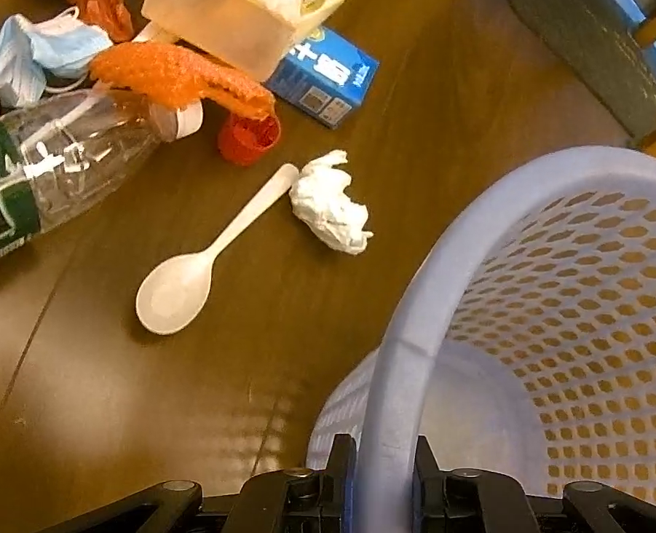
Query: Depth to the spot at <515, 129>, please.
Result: 52.3 cm from the camera.
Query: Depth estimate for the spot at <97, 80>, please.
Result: It's 30.1 cm away.
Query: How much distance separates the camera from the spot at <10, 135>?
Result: Looks like 21.6 cm.
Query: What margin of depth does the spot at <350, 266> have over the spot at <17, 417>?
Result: About 13.1 cm further away.
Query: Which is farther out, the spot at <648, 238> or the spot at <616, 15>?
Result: The spot at <616, 15> is the more distant one.
